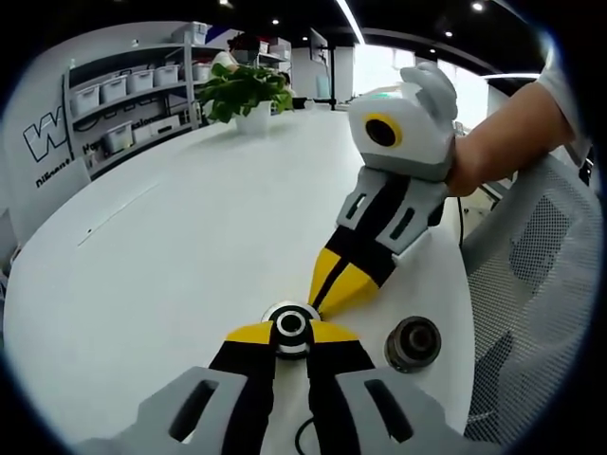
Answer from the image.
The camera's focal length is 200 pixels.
1. Compute the depth of pixel (176, 156) in camera coordinates.
1) 0.54 m
2) 0.12 m
3) 1.16 m
4) 0.25 m
1
2. Compute the depth of pixel (318, 158) in camera coordinates.
1) 0.71 m
2) 0.43 m
2
3. Compute the depth of pixel (354, 69) in camera coordinates.
1) 0.94 m
2) 3.72 m
3) 7.39 m
4) 1.87 m
2
4. Compute the depth of pixel (341, 314) in camera coordinates.
1) 0.28 m
2) 0.15 m
2
5. Compute the depth of pixel (130, 220) in camera coordinates.
1) 0.26 m
2) 0.18 m
1
